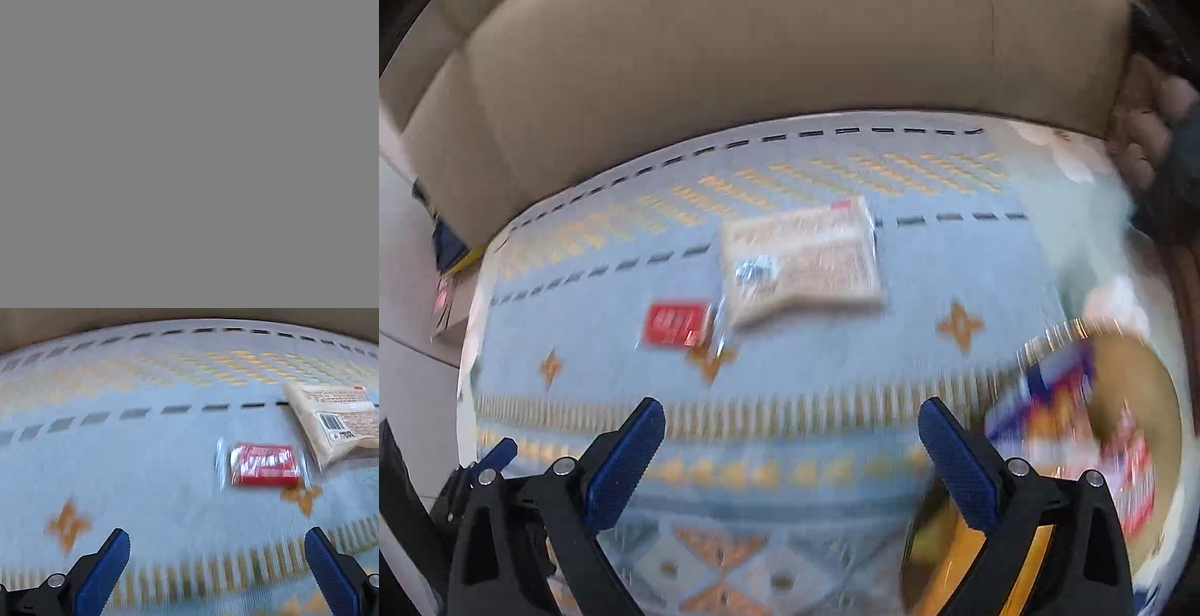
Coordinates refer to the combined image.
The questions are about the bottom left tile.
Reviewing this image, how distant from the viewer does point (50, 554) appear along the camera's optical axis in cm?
16.0

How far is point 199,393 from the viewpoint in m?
0.241

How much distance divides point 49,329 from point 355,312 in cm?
47.8

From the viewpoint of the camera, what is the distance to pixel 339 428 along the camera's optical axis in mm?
192

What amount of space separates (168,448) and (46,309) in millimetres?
264

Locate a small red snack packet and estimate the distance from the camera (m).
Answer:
(265, 465), 0.191 m

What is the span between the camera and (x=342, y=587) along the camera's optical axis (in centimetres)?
6.4

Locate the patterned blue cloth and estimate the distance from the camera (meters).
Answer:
[143, 457], 0.204 meters

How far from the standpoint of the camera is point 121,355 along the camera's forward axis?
0.863 ft

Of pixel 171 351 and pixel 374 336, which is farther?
pixel 374 336

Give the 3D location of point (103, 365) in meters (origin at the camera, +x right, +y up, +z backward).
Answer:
(-0.102, 0.111, -0.256)

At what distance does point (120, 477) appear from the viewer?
0.640 ft

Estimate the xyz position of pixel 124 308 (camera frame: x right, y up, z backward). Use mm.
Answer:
(-90, 199, -266)

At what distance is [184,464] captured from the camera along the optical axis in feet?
0.661

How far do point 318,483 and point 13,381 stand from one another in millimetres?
373

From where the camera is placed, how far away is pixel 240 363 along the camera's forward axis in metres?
0.265

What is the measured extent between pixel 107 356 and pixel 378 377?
0.395 m

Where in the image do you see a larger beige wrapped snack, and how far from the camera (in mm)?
(339, 423), 195 mm

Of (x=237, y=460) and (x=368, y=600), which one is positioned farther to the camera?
(x=237, y=460)

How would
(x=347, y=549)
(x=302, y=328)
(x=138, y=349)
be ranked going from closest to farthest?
(x=347, y=549) → (x=138, y=349) → (x=302, y=328)
